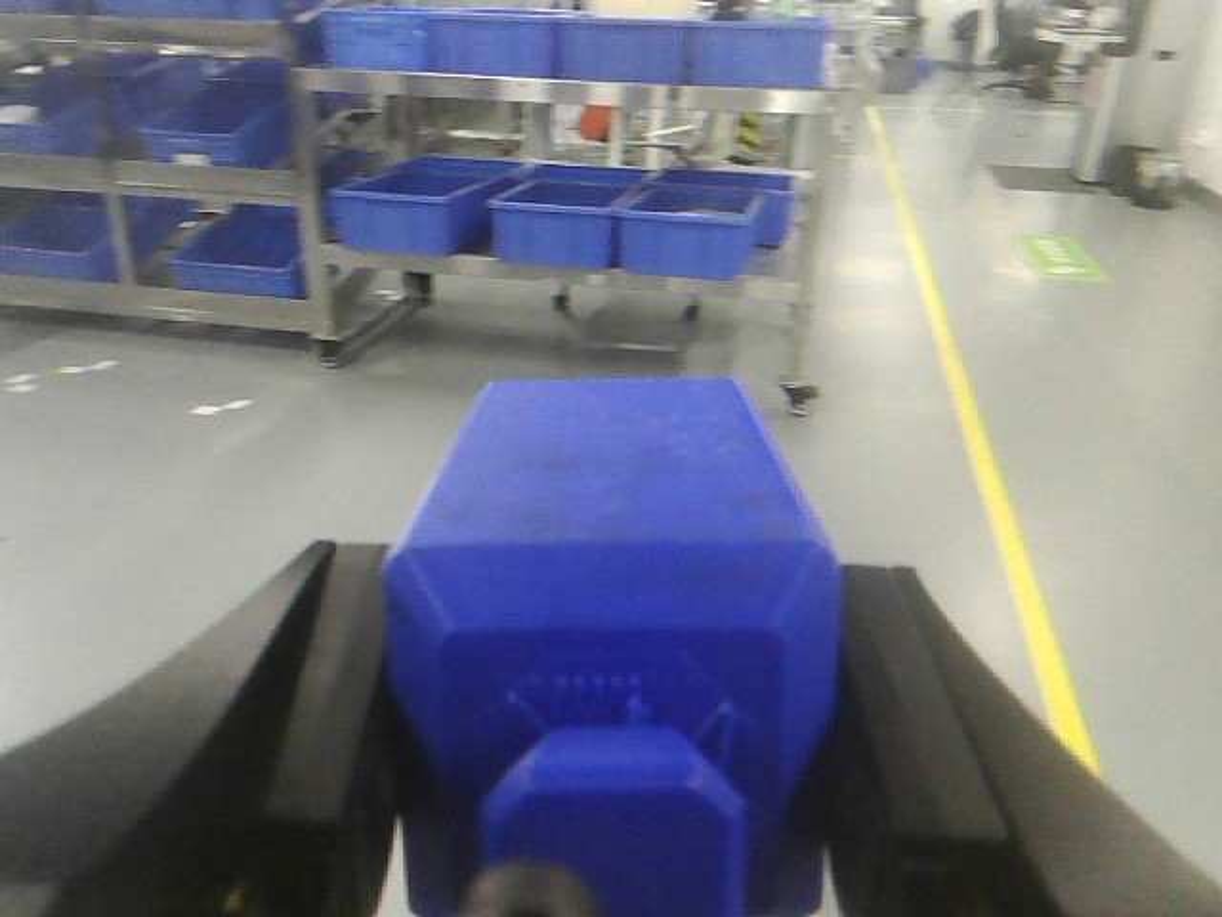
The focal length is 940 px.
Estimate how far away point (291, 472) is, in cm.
212.2
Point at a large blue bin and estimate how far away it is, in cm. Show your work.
Location: (613, 562)
Opposite edges: (388, 633), (837, 633)
Size in pixels = 837 - 388 = 449 px
True size ≈ 4.3 cm
Depth = focal length · true size / size in pixels = 940 · 4.3 / 449 = 9.0 cm
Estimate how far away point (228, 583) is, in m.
1.92
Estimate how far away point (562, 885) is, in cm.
7.4
